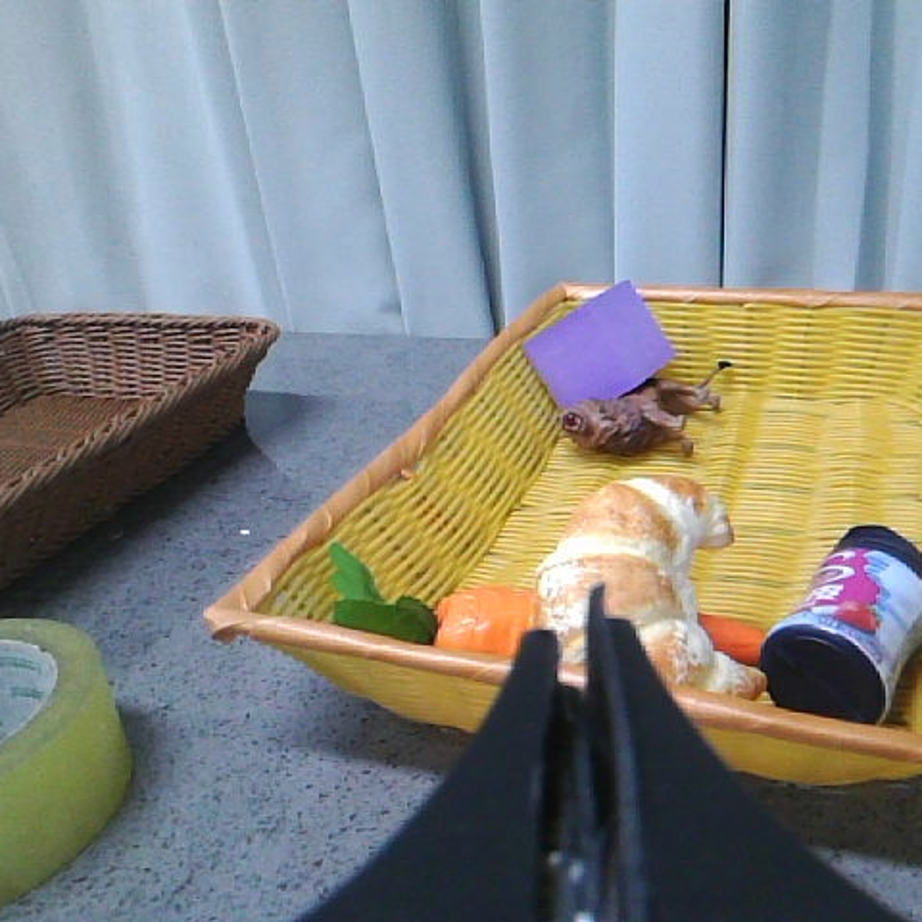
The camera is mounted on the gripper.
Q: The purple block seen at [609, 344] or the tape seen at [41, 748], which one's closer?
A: tape
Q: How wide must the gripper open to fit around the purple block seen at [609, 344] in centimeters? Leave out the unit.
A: 7.8
